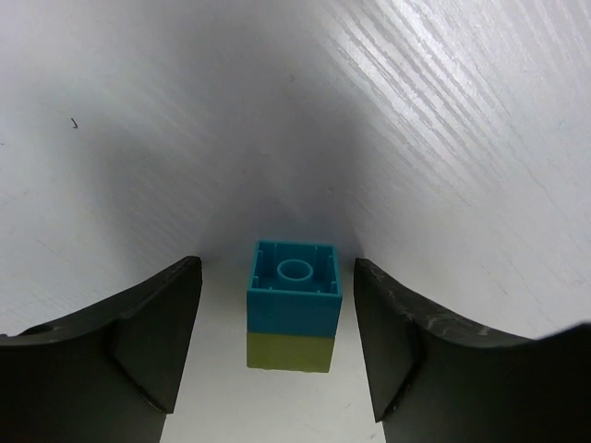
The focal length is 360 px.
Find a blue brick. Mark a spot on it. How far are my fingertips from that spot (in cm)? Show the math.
Where the fingertips would meet: pixel (275, 265), depth ≈ 14.9 cm
Blue brick: pixel (294, 297), depth ≈ 12.0 cm
Forward = object depth - fingertip depth = 12.0 - 14.9 = -2.9 cm
Right of the fingertips ≈ 0.7 cm
Down from the fingertips ≈ 0.7 cm
Straight-line distance = sqrt(forward^2 + right^2 + down^2) = sqrt((-2.9)^2 + 0.7^2 + 0.7^2) = 3.1 cm
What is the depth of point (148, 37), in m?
0.112
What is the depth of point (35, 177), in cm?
13.6
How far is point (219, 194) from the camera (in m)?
0.137
